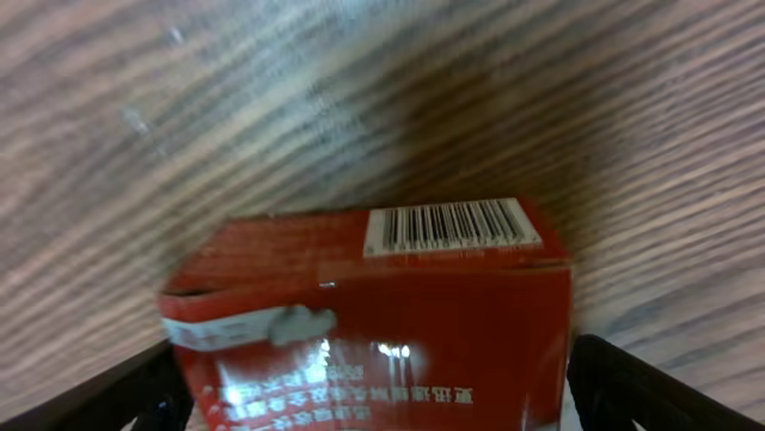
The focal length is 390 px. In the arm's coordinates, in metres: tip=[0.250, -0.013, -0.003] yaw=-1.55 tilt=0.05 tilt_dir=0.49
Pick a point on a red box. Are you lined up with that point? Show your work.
Red box: at (356, 319)
Where the gripper would land: (378, 356)
Offset right in the picture ≈ -0.003 m
Offset up in the picture ≈ 0.026 m
Picture right, in the arm's axes = (cos(yaw), sin(yaw)) = (cos(-1.55), sin(-1.55)) = (0.021, -1.000)
Picture up, in the arm's axes = (-sin(yaw), cos(yaw)) = (1.000, 0.021)
Move = offset right × picture right + offset up × picture up = -0.003 × (0.021, -1.000) + 0.026 × (1.000, 0.021) = (0.026, 0.004) m
Target = tip + move = (0.250, -0.013) + (0.026, 0.004) = (0.276, -0.009) m
Distance to move = √(0.026² + 0.004²) = 0.026 m
Lined up (within 0.02 m)? 0.026 ≥ 0.02, so no
